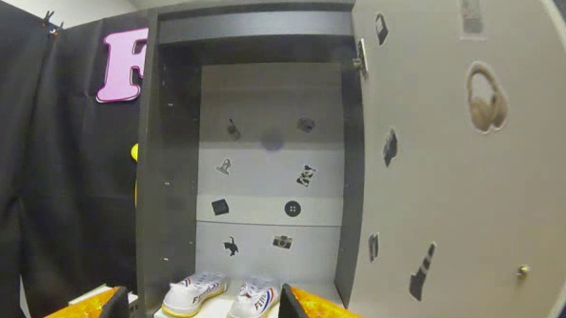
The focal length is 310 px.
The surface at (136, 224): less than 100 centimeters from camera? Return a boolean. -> True
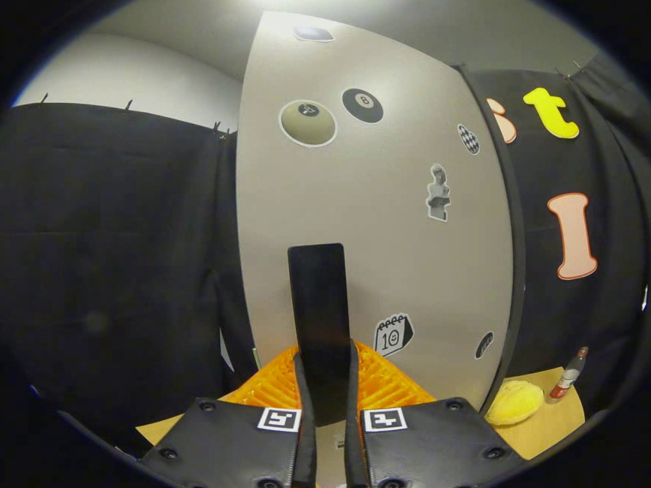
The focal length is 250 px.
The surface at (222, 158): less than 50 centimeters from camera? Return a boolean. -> False
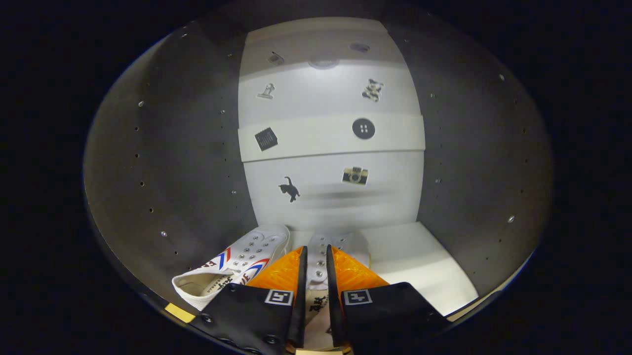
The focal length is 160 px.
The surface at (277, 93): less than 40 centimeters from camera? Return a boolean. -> True
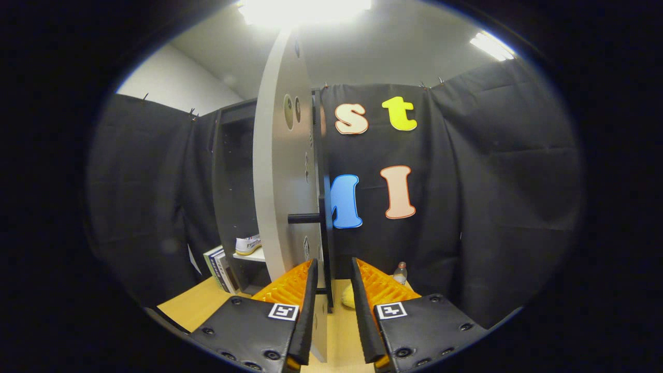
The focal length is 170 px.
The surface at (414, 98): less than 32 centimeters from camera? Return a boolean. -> False
